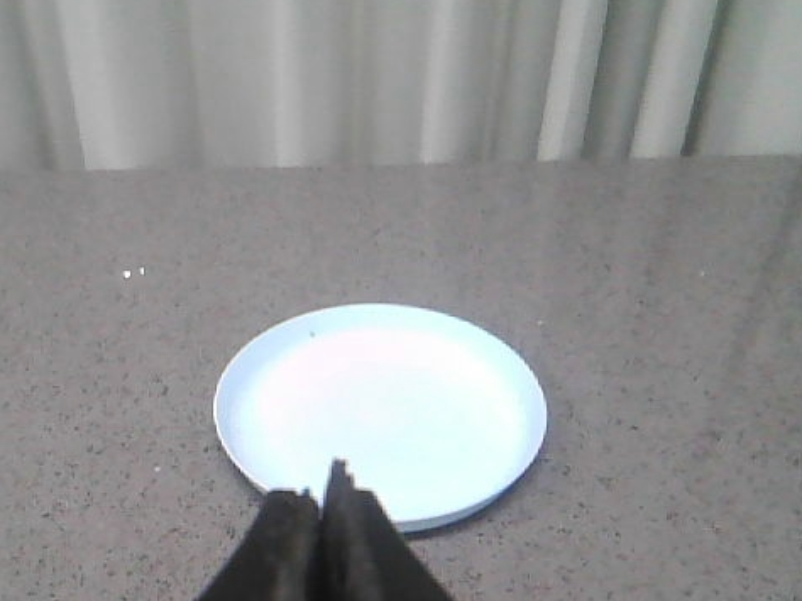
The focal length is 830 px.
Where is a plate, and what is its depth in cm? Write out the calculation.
Pixel: (408, 393)
Edges: (226, 366), (535, 454)
Apparent size = sqrt((535 - 226)**2 + (454 - 366)**2) = 321 px
Physical size ~ 18.3 cm
Distance from the camera = focal length * physical size / apparent size = 830 * 18.3 / 321 = 47.3 cm
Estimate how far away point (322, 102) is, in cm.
73.0
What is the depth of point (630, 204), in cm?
68.0
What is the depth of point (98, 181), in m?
0.731
